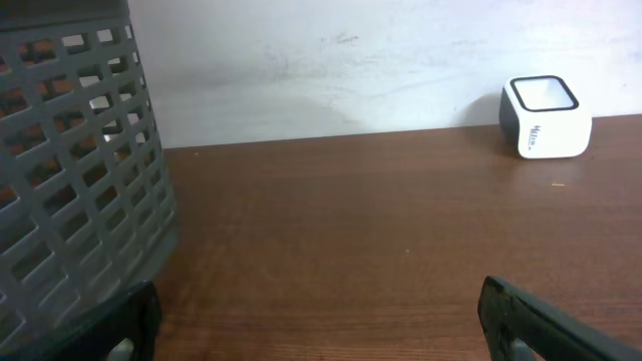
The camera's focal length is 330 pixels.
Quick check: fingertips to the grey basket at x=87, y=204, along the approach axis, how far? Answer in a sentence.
Counting only the direction the gripper points, the grey basket at x=87, y=204 is ahead of the jaw tips by 14.5 cm.
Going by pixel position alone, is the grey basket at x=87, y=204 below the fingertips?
No.
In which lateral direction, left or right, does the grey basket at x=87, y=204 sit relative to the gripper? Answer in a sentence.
The lateral correction needed for the grey basket at x=87, y=204 is to the left.
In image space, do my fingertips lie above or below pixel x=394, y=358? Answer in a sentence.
The fingertips appear above pixel x=394, y=358 in the frame.
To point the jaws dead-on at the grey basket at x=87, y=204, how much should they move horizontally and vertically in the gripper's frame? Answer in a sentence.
To line the gripper up with the grey basket at x=87, y=204 in its own frame, it should move 18.1 cm left and 5.3 cm down.
